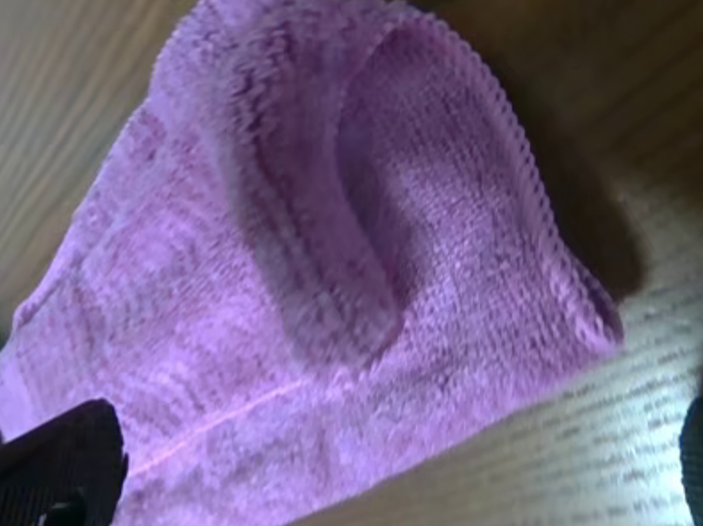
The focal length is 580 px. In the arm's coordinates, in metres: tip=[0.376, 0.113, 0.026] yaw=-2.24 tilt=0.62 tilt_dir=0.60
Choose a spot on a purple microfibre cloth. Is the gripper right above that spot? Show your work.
Purple microfibre cloth: pixel (316, 296)
Where the gripper would land: (470, 379)
Offset right in the image ≈ -0.021 m
Offset up in the image ≈ 0.019 m
Image right, in the arm's axes = (cos(yaw), sin(yaw)) = (cos(-2.24), sin(-2.24)) = (-0.620, -0.784)
Image up, in the arm's axes = (-sin(yaw), cos(yaw)) = (0.784, -0.620)
Move = offset right × image right + offset up × image up = -0.021 × (-0.620, -0.784) + 0.019 × (0.784, -0.620) = (0.028, 0.005) m
New position = tip + move = (0.376, 0.113) + (0.028, 0.005) = (0.404, 0.118) m
Length of the move = √(0.028² + 0.005²) = 0.028 m
Lined up (within 0.02 m)? 0.028 ≥ 0.02, so no
